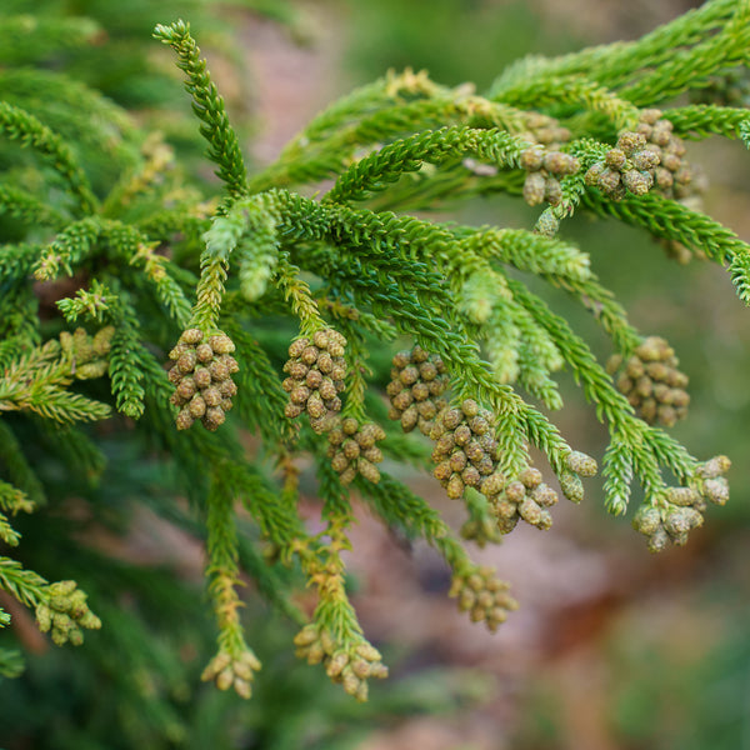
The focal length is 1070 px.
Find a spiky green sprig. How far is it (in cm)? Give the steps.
Location: (446, 348)
Edge pixels: (329, 248), (561, 460)
Size in the image = √((561 − 329)² + (460 − 248)²) = 314 px
Actual size ≈ 8.5 cm
Distance = focal length × actual size ÷ size in the image = 1070 × 8.5 ÷ 314 = 29.0 cm
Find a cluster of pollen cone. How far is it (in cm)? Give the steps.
Location: (203, 378)
Edge pixels: (203, 331), (204, 426)
Size in the image = √((204 − 203)² + (426 − 331)²) = 95 px
Actual size ≈ 2.4 cm
Distance = focal length × actual size ÷ size in the image = 1070 × 2.4 ÷ 95 = 27.0 cm
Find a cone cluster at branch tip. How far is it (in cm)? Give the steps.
Location: (646, 163)
Edge pixels: (589, 168), (693, 166)
Size in the image = √((693 − 589)² + (168 − 166)²) = 104 px
Actual size ≈ 2.8 cm
Distance = focal length × actual size ÷ size in the image = 1070 × 2.8 ÷ 104 = 28.8 cm
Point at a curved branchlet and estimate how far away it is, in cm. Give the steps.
Location: (208, 108)
Edge pixels: (174, 23), (243, 194)
Size in the image = √((243 − 174)² + (194 − 23)²) = 184 px
Actual size ≈ 4.9 cm
Distance = focal length × actual size ÷ size in the image = 1070 × 4.9 ÷ 184 = 28.5 cm
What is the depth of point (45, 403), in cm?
30.1
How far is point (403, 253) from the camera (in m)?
0.289
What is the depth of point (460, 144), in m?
0.286
